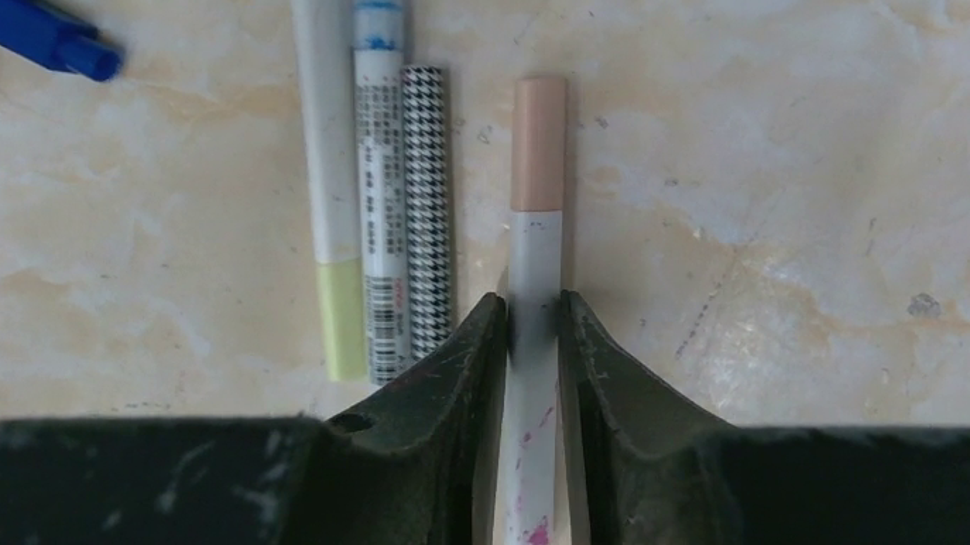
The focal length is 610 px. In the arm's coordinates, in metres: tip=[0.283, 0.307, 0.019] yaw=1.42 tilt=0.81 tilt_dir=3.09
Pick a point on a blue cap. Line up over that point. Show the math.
Blue cap: pixel (10, 19)
Where the gripper would land: (533, 308)
Gap right in the picture ≈ -0.127 m
Gap up in the picture ≈ 0.069 m
Picture right, in the arm's axes = (cos(yaw), sin(yaw)) = (cos(1.42), sin(1.42)) = (0.150, 0.989)
Picture up, in the arm's axes = (-sin(yaw), cos(yaw)) = (-0.989, 0.150)
Move = gap right × picture right + gap up × picture up = -0.127 × (0.150, 0.989) + 0.069 × (-0.989, 0.150) = (-0.087, -0.115) m
Goal = tip + move = (0.283, 0.307) + (-0.087, -0.115) = (0.196, 0.192) m
Length of the move = √((-0.087)² + (-0.115)²) = 0.144 m
Already lined up (within 0.02 m)? 0.144 ≥ 0.02, so no
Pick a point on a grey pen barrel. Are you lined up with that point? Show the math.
Grey pen barrel: pixel (431, 283)
Where the gripper would land: (533, 308)
Gap right in the picture ≈ -0.024 m
Gap up in the picture ≈ 0.005 m
Picture right, in the arm's axes = (cos(yaw), sin(yaw)) = (cos(1.42), sin(1.42)) = (0.150, 0.989)
Picture up, in the arm's axes = (-sin(yaw), cos(yaw)) = (-0.989, 0.150)
Move = gap right × picture right + gap up × picture up = -0.024 × (0.150, 0.989) + 0.005 × (-0.989, 0.150) = (-0.009, -0.023) m
Goal = tip + move = (0.283, 0.307) + (-0.009, -0.023) = (0.274, 0.284) m
Length of the move = √((-0.009)² + (-0.023)²) = 0.025 m
Lined up (within 0.02 m)? 0.025 ≥ 0.02, so no
